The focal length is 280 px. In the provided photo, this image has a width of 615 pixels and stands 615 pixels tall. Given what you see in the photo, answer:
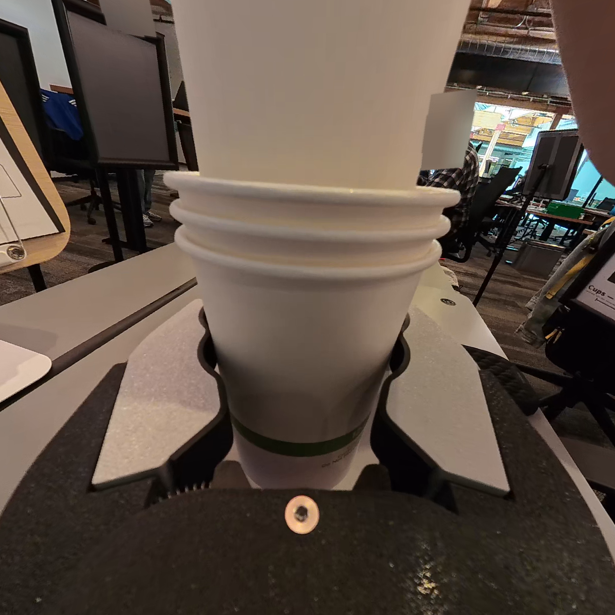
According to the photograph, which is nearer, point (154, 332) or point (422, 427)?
point (422, 427)

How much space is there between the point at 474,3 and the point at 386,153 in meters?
6.670

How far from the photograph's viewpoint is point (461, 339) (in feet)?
1.706

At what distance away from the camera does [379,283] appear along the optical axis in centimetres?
7.0

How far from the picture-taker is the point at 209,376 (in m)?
0.081

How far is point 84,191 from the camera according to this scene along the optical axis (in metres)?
3.876

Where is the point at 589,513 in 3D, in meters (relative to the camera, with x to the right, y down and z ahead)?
(0.054, 0.040, 0.053)

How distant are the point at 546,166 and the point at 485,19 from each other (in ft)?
16.025

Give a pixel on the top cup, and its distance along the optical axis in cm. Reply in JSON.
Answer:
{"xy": [314, 82], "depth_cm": 5.4}

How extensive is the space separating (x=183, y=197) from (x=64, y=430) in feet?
0.204

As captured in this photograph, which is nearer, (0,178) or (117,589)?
(117,589)

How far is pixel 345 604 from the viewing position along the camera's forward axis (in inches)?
1.52

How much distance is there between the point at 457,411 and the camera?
73mm

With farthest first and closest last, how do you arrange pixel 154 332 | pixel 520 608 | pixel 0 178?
pixel 0 178, pixel 154 332, pixel 520 608

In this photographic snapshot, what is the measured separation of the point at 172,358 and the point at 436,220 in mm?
85

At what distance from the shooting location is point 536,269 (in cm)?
365.3

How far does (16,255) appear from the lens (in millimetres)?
242

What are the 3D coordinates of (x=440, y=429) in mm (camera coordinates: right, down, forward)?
(33, 30, 68)
